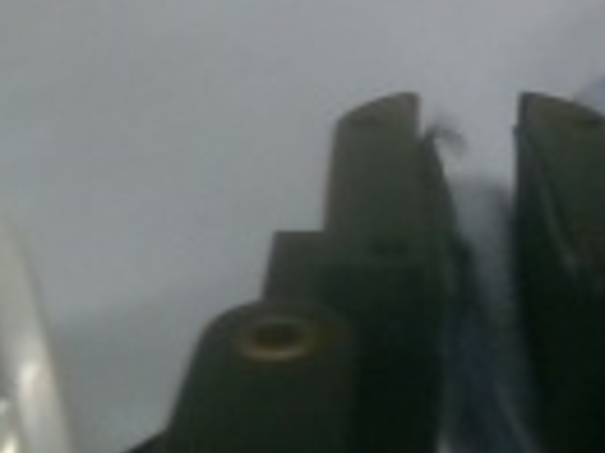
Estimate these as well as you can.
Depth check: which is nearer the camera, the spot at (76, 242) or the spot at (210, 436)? The spot at (210, 436)
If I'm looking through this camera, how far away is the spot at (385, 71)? 22.6 cm
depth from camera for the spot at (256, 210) 21.6 cm
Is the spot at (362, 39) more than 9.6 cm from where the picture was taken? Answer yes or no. Yes
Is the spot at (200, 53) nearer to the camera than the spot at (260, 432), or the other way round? The spot at (260, 432)
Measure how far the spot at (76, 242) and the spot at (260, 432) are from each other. 15.5 cm
